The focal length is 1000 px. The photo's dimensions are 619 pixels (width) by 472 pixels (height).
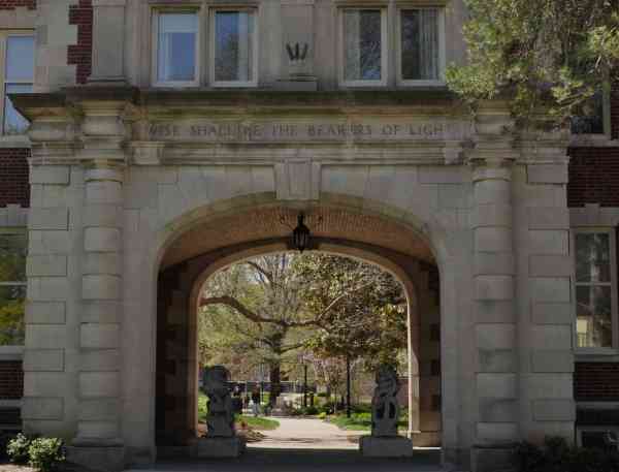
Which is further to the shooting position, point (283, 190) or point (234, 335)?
point (234, 335)

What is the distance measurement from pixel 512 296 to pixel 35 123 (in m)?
7.99

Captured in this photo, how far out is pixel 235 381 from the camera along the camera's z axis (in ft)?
203

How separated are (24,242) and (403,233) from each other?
7.02 meters

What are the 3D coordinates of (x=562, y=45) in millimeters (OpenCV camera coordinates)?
(3378, -2532, 13297)

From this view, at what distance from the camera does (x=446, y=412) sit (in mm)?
15367

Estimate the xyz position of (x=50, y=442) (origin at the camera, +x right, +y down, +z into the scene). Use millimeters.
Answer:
(-3794, 3017, 14578)

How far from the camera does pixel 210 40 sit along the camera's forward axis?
16.5 meters

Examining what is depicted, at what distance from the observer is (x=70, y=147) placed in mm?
15922

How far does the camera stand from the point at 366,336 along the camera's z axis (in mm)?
30359

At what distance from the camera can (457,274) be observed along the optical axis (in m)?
15.7

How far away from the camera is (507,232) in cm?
1534

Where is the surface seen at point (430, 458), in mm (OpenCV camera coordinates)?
(2207, 4039, 18156)

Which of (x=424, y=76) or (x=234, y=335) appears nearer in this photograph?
(x=424, y=76)

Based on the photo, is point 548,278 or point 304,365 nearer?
point 548,278

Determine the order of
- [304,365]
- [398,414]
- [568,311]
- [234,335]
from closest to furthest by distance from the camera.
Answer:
[568,311], [398,414], [234,335], [304,365]

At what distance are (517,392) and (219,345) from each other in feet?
75.6

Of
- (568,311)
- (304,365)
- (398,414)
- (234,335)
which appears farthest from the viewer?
(304,365)

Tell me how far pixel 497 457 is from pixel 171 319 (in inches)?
364

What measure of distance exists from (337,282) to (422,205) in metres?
14.7

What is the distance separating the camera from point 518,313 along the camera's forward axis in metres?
15.4

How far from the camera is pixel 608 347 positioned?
16375 mm

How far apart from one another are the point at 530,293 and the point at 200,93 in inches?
237
